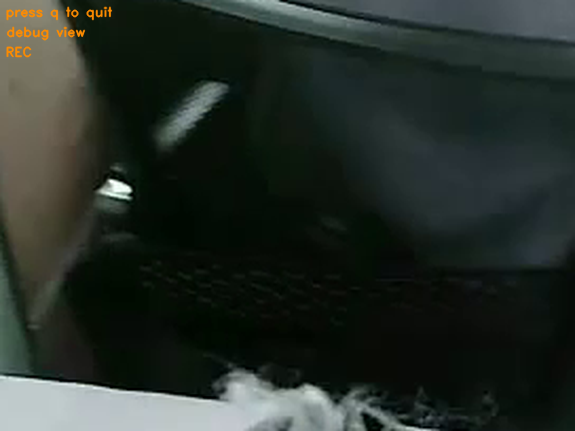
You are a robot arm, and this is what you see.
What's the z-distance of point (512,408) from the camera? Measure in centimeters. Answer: ~81.9 cm
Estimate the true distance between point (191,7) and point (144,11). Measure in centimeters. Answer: ~7.5 cm
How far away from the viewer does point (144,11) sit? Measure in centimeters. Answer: ~70.1 cm
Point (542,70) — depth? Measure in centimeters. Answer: ~58.4 cm
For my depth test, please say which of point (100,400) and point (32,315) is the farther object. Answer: point (32,315)
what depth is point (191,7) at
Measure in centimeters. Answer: ~63.8 cm
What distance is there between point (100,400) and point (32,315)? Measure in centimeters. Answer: ~65.8 cm
